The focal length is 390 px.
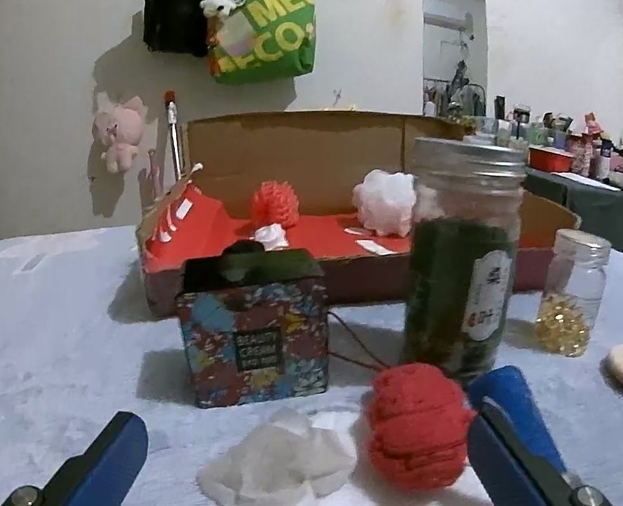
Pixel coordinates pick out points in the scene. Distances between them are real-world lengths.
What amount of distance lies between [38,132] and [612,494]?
1630 mm

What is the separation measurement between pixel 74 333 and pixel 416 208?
0.781 ft

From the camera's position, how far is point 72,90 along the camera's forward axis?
3.654 feet

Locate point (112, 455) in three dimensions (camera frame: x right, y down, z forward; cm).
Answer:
(-5.1, 5.0, 8.0)

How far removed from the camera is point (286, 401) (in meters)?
0.18

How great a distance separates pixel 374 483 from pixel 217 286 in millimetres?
105

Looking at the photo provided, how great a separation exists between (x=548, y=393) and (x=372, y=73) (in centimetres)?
133.6

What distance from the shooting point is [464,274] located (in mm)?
170

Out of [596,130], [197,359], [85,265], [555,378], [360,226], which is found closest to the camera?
[197,359]

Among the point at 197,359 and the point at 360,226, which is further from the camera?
the point at 360,226

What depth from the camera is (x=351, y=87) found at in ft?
4.26

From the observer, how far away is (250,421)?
6.61 inches

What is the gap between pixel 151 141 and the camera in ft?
4.06

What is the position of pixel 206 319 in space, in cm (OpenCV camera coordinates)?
(-4.6, 2.8, 16.3)

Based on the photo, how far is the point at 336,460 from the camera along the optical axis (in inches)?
5.20

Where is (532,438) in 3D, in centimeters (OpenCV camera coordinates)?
(9.5, 7.5, 13.2)

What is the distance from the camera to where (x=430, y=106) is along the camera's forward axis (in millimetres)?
1368

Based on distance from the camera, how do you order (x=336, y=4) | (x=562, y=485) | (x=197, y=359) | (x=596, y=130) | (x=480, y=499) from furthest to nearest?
(x=596, y=130) > (x=336, y=4) > (x=197, y=359) > (x=480, y=499) > (x=562, y=485)

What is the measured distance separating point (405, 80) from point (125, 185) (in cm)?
107.9

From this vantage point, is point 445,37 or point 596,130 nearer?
point 445,37

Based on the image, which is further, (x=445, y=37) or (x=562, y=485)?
(x=445, y=37)

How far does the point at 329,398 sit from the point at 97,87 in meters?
1.39

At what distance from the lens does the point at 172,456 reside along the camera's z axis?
0.14 m
